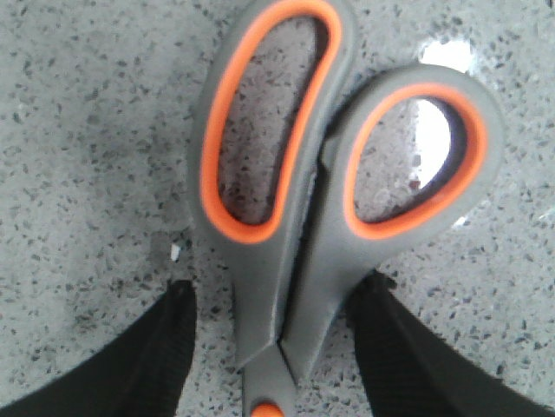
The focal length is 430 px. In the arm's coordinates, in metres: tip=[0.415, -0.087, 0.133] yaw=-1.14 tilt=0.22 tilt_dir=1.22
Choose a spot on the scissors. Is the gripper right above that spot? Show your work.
Scissors: pixel (284, 319)
Going straight down, the gripper lands at: (278, 306)
Error right in the picture ≈ 0.001 m
Error up in the picture ≈ -0.005 m
Picture right, in the arm's axes = (cos(yaw), sin(yaw)) = (cos(-1.14), sin(-1.14)) = (0.418, -0.909)
Picture up, in the arm's axes = (-sin(yaw), cos(yaw)) = (0.909, 0.418)
Move = error right × picture right + error up × picture up = 0.001 × (0.418, -0.909) + (-0.005) × (0.909, 0.418) = (-0.004, -0.003) m
Target = tip + move = (0.415, -0.087) + (-0.004, -0.003) = (0.411, -0.090) m
Distance to move = √((-0.004)² + (-0.003)²) = 0.005 m
Lined up (within 0.02 m)? 0.005 < 0.02, so yes
